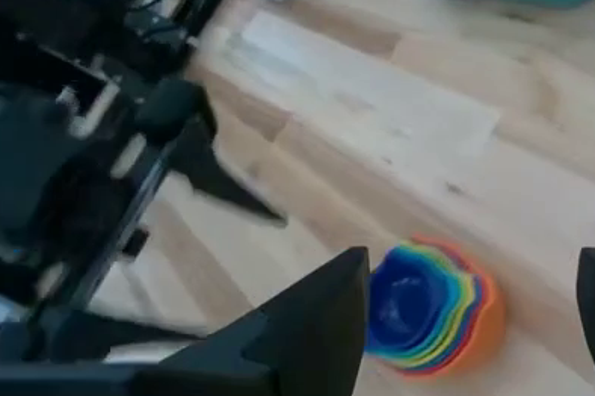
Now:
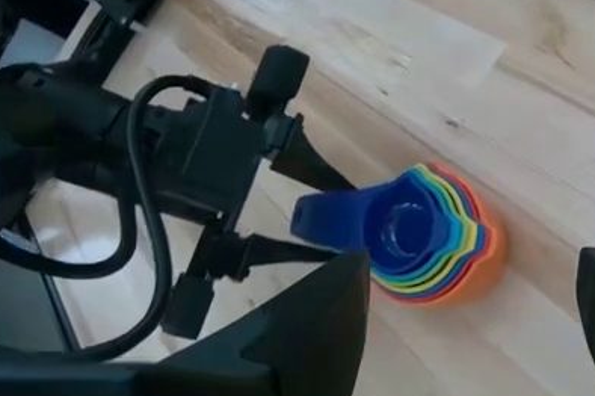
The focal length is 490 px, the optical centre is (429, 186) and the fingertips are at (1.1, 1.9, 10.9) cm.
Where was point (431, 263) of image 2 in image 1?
[435, 332]
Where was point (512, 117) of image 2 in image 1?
[511, 180]
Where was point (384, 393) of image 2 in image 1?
out of view
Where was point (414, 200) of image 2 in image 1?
[412, 273]
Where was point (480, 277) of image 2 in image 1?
[486, 336]
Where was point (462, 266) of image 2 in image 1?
[467, 324]
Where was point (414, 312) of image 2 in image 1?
[424, 385]
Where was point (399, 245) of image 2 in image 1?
[402, 320]
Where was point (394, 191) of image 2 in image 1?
[392, 265]
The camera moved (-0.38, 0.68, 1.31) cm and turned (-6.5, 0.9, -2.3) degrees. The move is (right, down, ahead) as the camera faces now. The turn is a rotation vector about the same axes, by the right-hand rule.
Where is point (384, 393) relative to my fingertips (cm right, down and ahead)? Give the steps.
Match in image 1: out of view, so can't triangulate
Depth ≈ 34.1 cm
Right of the camera = (x − centre x) × depth / focal length = (384 − 429) × 34.1 / 490 = -3.1 cm
Down from the camera = (y − centre y) × depth / focal length = (393 − 186) × 34.1 / 490 = 14.4 cm
From the fingertips = (right, down, depth) − fingertips = (-3.1, 14.4, 34.1) − (1.1, 1.9, 10.9) = (-4.2, 12.5, 23.2) cm
Would closing now pinch that exact spot? no
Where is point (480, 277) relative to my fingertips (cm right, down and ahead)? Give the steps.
Match in image 1: (486, 336)
Lens distortion: small
Without the rotation = (486, 336) rotated by (6.5, -0.9, 2.3) degrees = (472, 279)
Disparity in x = 472 − 480 = -8 px, too small to triangulate
Depth ≈ 29.9 cm
Right of the camera = (x − centre x) × depth / focal length = (480 − 429) × 29.9 / 490 = 3.1 cm
Down from the camera = (y − centre y) × depth / focal length = (277 − 186) × 29.9 / 490 = 5.6 cm
From the fingertips = (right, down, depth) − fingertips = (3.1, 5.6, 29.9) − (1.1, 1.9, 10.9) = (2.0, 3.7, 19.0) cm
Would closing now pinch that exact spot? no
